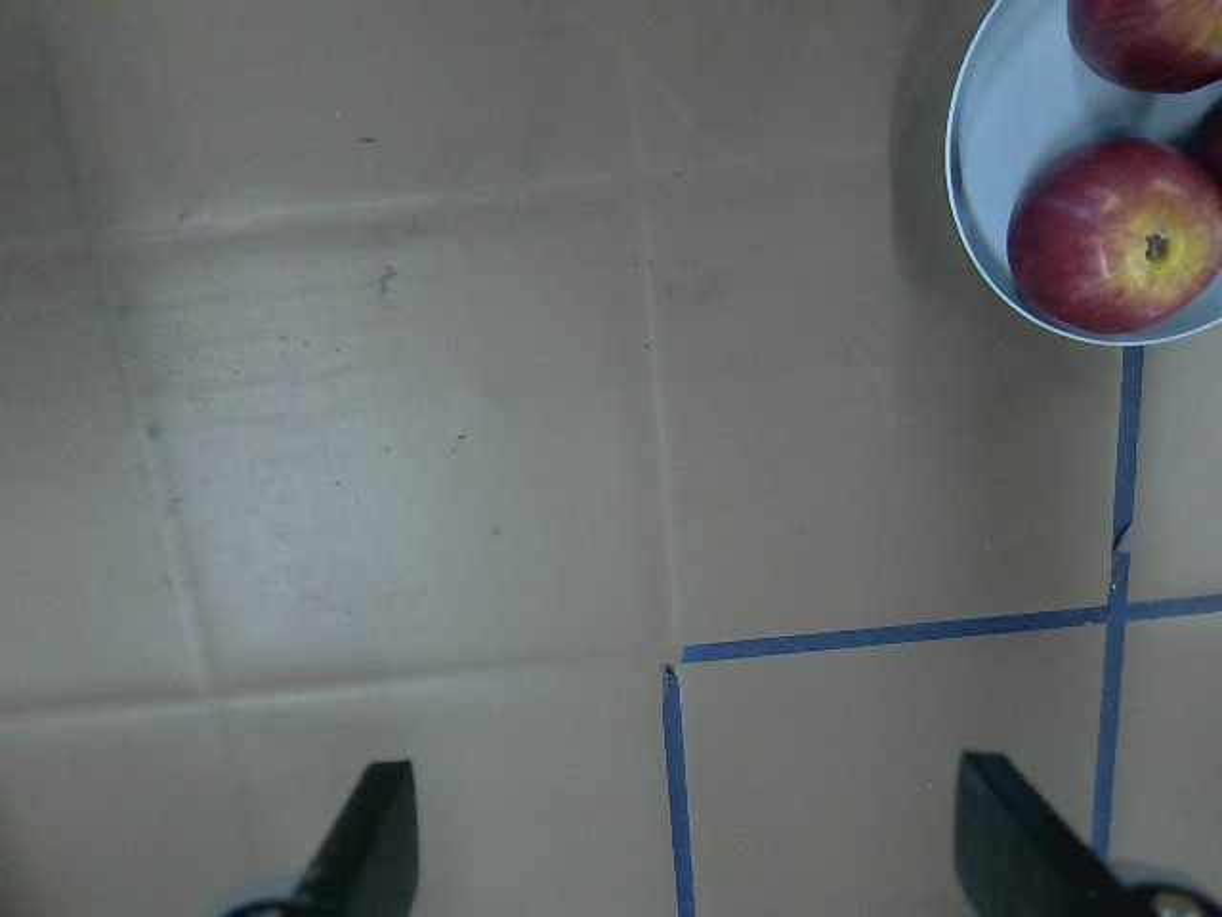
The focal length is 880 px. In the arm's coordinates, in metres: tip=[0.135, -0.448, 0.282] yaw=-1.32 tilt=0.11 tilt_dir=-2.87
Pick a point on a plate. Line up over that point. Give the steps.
Plate: pixel (1028, 104)
Spot straight below the gripper: (639, 459)
Error right in the picture ≈ 0.175 m
Error up in the picture ≈ 0.162 m
Picture right, in the arm's axes = (cos(yaw), sin(yaw)) = (cos(-1.32), sin(-1.32)) = (0.248, -0.969)
Picture up, in the arm's axes = (-sin(yaw), cos(yaw)) = (0.969, 0.248)
Move = error right · picture right + error up · picture up = 0.175 · (0.248, -0.969) + 0.162 · (0.969, 0.248) = (0.200, -0.129) m
Target = tip + move = (0.135, -0.448) + (0.200, -0.129) = (0.335, -0.577) m
Distance to move = √(0.200² + (-0.129)²) = 0.238 m
Lined up to begin with (within 0.02 m)? 0.238 ≥ 0.02, so no
